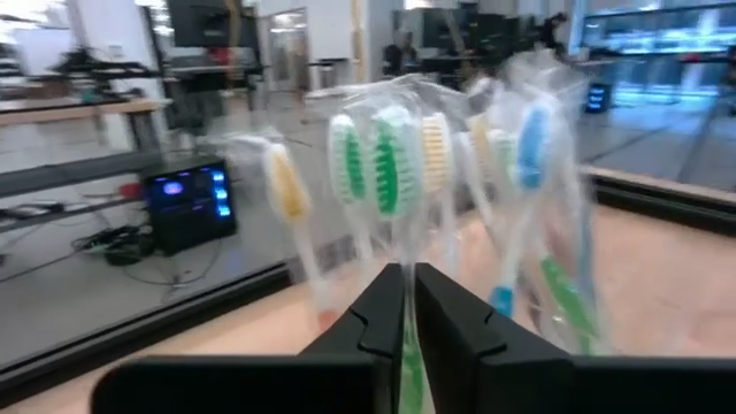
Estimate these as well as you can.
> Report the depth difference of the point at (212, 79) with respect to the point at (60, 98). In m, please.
0.69 meters behind.
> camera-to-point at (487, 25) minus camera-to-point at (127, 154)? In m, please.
1.98 meters, approximately.
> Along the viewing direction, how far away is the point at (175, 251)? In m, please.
It's roughly 2.17 meters from the lens.
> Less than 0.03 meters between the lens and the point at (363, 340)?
no
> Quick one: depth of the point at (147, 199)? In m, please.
Estimated at 2.03 meters.
